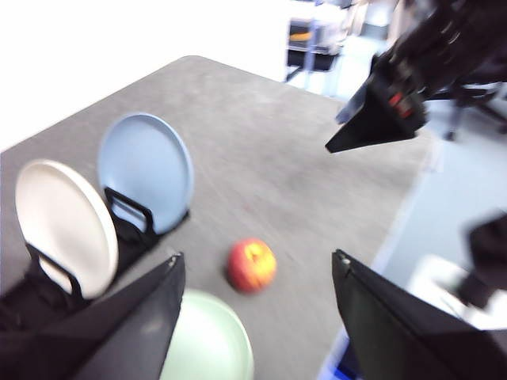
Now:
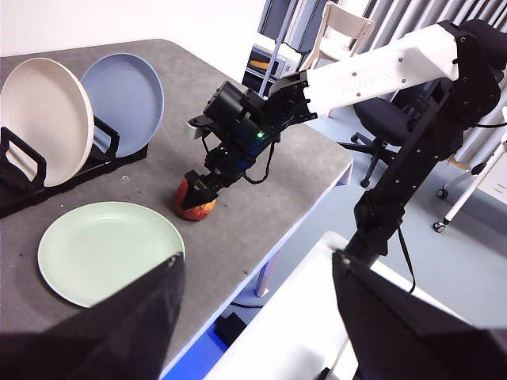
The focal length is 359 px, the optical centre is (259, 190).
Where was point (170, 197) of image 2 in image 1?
[224, 265]
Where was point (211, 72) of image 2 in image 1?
[245, 79]
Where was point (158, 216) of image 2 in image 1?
[212, 303]
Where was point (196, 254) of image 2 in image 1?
[266, 342]
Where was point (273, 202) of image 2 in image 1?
[348, 236]
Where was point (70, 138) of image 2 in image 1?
[95, 240]
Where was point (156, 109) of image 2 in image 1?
[183, 169]
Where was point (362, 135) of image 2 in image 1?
hidden
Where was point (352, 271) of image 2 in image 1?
on the gripper
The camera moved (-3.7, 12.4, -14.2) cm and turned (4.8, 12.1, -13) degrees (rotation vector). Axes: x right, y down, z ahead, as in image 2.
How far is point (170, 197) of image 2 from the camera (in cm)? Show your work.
Same point in image 1: (224, 265)
Lens distortion: small
With the camera's turn undone = (224, 265) rotated by (-4.8, -12.1, 13) degrees = (123, 282)
Parallax in y = 282 - 197 = 85 px
Pixels from centre = 282 - 190 = 92 px
Depth = (focal length × move down - pixels from centre × move ahead) / parallax = (359 × 12.4 - 92 × (-14.2)) / 85 = (4451.6 - (-1306.4)) / 85 = 5758 / 85 = 67.7 cm
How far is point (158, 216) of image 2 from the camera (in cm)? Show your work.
Same point in image 1: (212, 303)
Lens distortion: small
With the camera's turn undone = (212, 303) rotated by (-4.8, -12.1, 13) degrees = (98, 321)
Parallax in y = 321 - 216 = 105 px
Pixels from centre = 321 - 190 = 131 px
Depth = (focal length × move down - pixels from centre × move ahead) / parallax = (359 × 12.4 - 131 × (-14.2)) / 105 = (4451.6 - (-1860.2)) / 105 = 6311.8 / 105 = 60.1 cm
